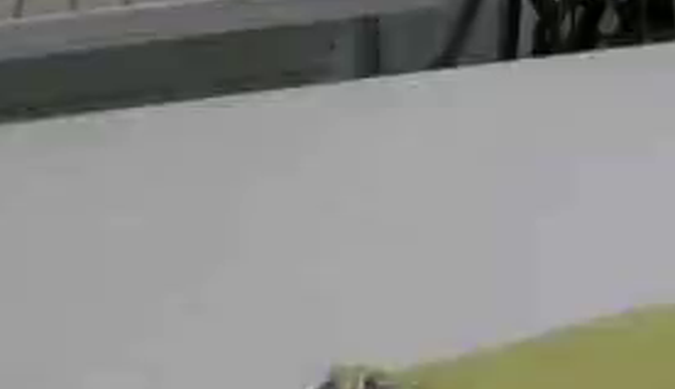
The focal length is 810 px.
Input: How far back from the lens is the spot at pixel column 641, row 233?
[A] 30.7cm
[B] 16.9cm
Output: [A]
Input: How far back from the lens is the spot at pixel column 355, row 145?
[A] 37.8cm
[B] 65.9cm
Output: [A]
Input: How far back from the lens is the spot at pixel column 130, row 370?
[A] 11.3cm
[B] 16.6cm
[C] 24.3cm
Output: [C]
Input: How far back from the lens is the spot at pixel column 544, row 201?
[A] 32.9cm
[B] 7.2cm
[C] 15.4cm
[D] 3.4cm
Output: [A]
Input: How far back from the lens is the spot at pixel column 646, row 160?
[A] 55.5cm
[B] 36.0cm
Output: [B]
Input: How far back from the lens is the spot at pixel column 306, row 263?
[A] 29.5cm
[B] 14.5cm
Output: [A]
